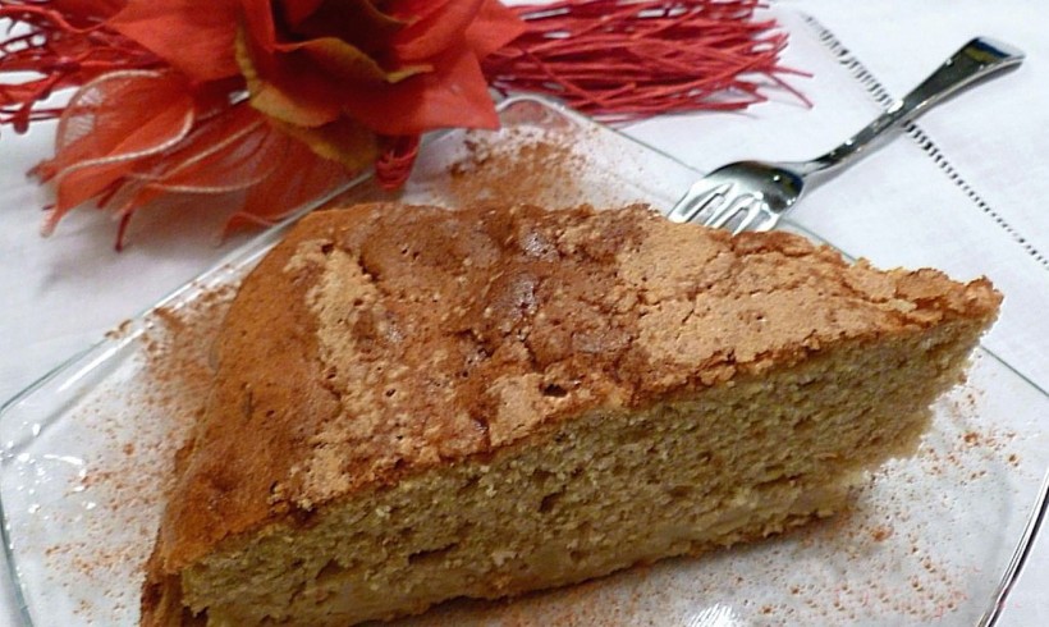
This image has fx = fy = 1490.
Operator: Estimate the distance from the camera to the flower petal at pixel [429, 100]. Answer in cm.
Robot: 32.8
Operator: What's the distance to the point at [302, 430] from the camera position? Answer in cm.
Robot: 26.0
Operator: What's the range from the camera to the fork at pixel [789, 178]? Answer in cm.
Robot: 33.5
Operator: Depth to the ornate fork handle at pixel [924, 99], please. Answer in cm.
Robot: 35.6
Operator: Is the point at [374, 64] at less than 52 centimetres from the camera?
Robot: Yes.
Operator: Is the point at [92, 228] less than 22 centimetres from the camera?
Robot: No.
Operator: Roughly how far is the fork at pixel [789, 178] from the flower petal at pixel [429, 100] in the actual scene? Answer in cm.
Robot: 8.3
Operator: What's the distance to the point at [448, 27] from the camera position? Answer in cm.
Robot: 32.2
